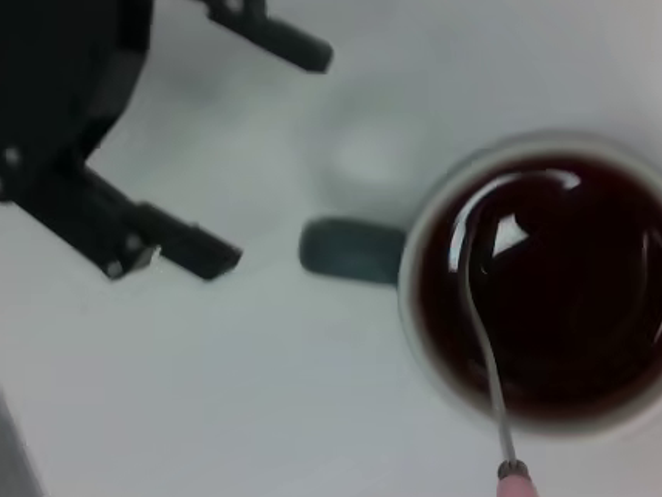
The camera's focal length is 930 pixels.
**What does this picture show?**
A dark gripper is over a pale surface beside a cup of dark reddish-brown liquid with a thin metal utensil resting in it.

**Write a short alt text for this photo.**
A black gripper next to a cup of dark drink, seen from above.

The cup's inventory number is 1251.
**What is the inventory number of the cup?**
It is 1251.

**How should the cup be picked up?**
Grip it by the handle and keep it level so nothing spills.

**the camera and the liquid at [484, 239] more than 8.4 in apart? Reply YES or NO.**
YES

